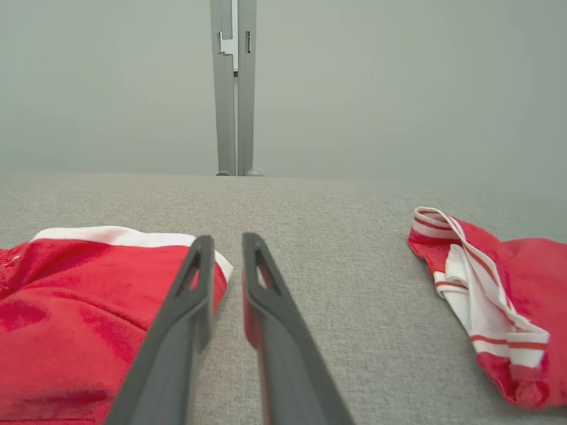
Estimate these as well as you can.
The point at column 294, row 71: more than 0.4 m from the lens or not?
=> yes
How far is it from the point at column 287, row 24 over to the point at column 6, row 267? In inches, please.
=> 22.7 in
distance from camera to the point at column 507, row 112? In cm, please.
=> 69.1 cm
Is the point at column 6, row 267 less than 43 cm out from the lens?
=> yes
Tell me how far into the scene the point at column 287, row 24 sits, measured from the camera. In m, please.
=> 0.613 m
